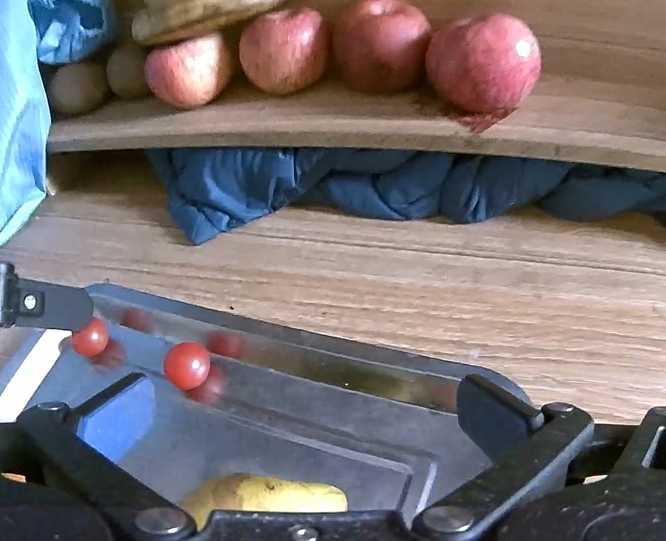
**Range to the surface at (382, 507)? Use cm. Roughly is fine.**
Close to 20 cm.

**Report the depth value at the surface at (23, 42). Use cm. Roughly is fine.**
The surface at (23, 42) sits about 33 cm away.

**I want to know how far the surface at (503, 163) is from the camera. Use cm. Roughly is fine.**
The camera is 28 cm from the surface at (503, 163).

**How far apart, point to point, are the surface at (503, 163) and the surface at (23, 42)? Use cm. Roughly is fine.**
That's roughly 40 cm.

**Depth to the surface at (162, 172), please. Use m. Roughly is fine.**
About 0.37 m from the camera.

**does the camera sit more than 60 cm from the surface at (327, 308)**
no

